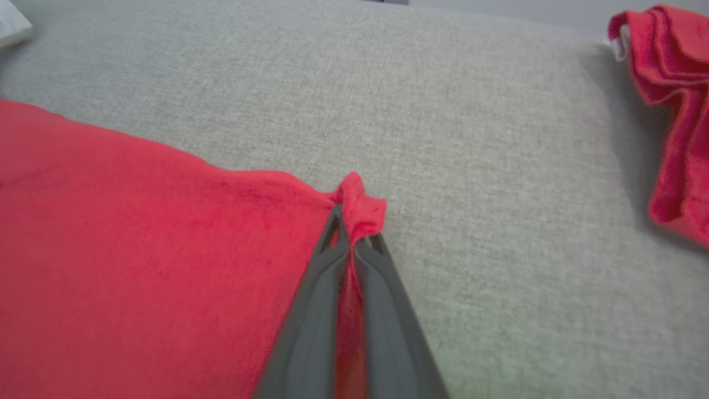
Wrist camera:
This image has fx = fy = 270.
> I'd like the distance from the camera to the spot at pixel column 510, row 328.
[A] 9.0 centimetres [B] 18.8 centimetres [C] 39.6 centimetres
[A] 9.0 centimetres
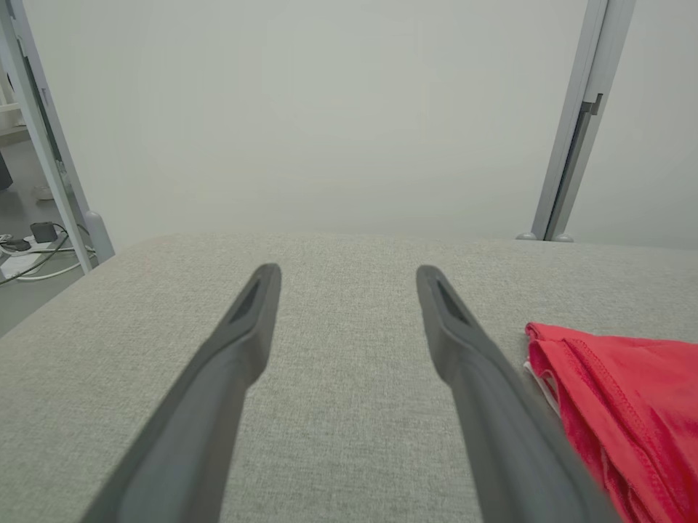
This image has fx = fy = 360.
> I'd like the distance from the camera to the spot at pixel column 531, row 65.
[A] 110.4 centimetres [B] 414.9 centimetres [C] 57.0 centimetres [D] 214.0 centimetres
[C] 57.0 centimetres
